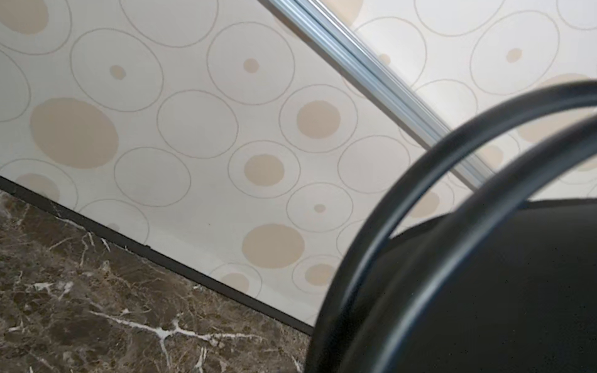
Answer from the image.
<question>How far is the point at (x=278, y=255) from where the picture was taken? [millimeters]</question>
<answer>727mm</answer>
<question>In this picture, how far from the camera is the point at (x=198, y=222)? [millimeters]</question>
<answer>666mm</answer>
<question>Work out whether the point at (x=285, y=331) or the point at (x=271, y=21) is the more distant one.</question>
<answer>the point at (x=285, y=331)</answer>
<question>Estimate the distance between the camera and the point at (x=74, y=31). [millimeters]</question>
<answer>464mm</answer>
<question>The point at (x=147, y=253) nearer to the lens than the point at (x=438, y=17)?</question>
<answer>no</answer>
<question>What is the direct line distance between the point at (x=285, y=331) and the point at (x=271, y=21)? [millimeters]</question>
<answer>509mm</answer>
